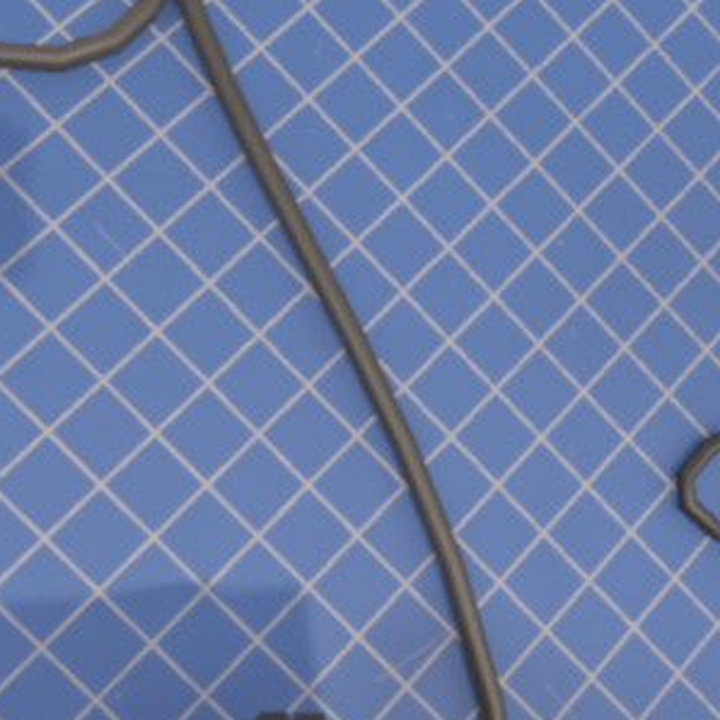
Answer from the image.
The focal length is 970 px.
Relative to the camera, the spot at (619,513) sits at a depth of 0.257 m.
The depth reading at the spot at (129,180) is 0.240 m.
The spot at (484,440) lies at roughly 0.251 m from the camera.
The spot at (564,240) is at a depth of 0.265 m.
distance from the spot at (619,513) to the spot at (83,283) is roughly 0.150 m
